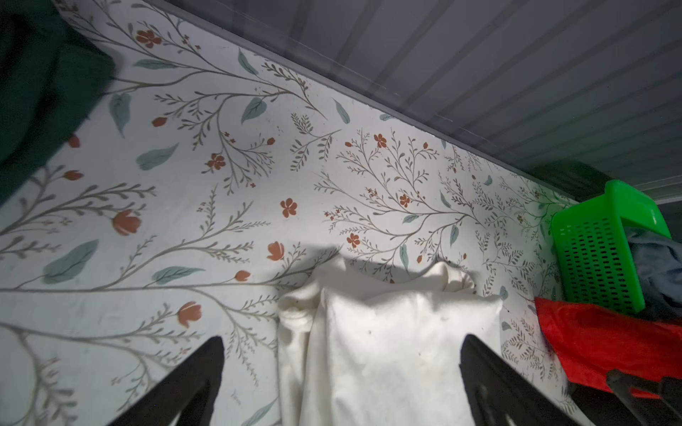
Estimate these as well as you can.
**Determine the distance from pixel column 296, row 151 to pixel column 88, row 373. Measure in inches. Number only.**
8.2

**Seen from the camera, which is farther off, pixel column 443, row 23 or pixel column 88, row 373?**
pixel column 443, row 23

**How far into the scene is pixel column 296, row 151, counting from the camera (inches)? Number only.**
9.5

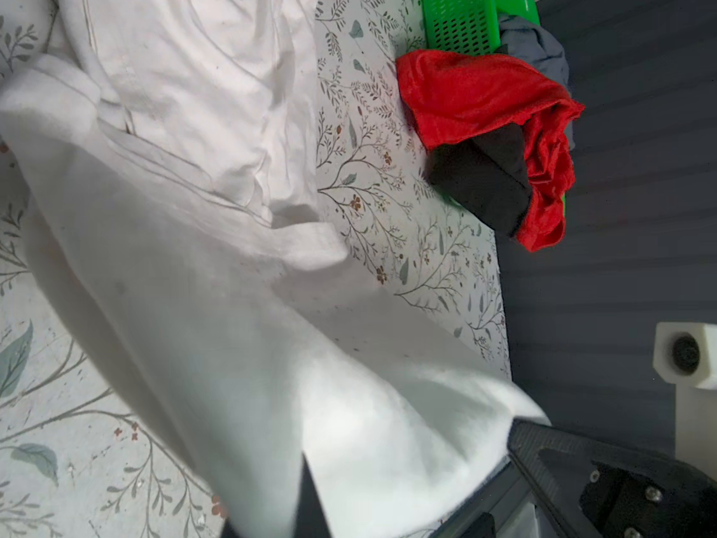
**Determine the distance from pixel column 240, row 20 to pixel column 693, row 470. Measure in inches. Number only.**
13.9

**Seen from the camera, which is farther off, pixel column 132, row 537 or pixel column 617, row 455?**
pixel column 617, row 455

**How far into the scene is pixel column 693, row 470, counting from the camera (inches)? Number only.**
9.6

